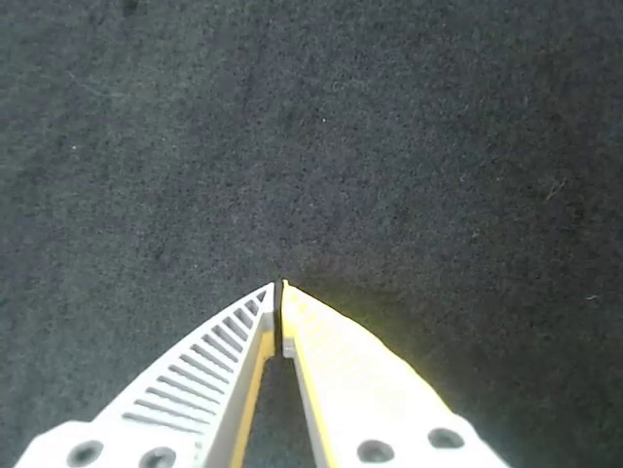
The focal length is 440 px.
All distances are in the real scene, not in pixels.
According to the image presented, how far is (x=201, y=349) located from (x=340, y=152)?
2.84 inches

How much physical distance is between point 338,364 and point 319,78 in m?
0.088

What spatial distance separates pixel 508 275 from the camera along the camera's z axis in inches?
5.24

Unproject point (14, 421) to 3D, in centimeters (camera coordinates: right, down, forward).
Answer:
(-8.8, 5.9, 13.5)

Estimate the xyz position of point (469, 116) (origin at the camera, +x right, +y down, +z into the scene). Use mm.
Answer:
(52, -34, 137)

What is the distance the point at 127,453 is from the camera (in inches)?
2.64

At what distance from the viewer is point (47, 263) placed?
0.453 feet

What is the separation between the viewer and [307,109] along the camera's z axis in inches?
5.45

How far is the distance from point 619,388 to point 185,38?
169mm

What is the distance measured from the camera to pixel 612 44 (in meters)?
0.137

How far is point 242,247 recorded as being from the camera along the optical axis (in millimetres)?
136

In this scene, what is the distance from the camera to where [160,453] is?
0.068 metres

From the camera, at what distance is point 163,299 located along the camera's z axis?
0.446 ft

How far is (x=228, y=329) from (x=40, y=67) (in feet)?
0.350

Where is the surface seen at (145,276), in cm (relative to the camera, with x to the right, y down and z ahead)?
(-4.8, 1.5, 13.7)

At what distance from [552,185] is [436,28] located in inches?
2.36

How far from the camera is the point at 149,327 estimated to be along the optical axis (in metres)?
0.136

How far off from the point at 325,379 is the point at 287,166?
0.232 feet
